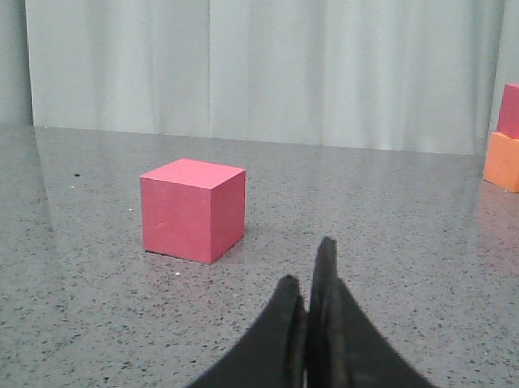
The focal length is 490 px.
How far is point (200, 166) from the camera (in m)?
0.401
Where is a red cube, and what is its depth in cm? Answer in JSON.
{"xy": [192, 209], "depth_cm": 35.8}
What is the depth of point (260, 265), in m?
0.372
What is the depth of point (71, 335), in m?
0.278
